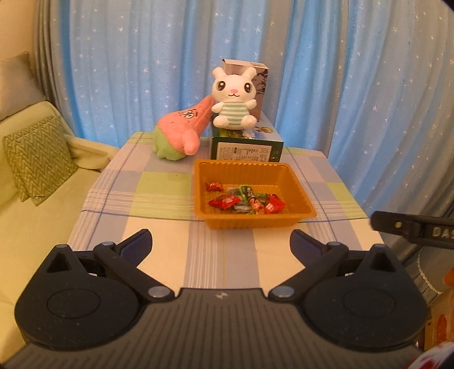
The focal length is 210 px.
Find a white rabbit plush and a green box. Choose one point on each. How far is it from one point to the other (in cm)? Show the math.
White rabbit plush: at (234, 91), depth ≈ 53.6 cm
Green box: at (259, 144), depth ≈ 58.1 cm
Offset in the image plane ≈ 15.5 cm
Depth offset = 58.1 - 53.6 = 4.5 cm
Distance = √(offset in the image plane² + depth offset²) = √(15.5² + 4.5²) = 16.1 cm
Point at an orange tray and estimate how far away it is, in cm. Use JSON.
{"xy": [276, 178], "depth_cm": 61.3}
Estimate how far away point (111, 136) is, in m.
1.191
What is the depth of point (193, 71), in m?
0.844
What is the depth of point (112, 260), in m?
0.076
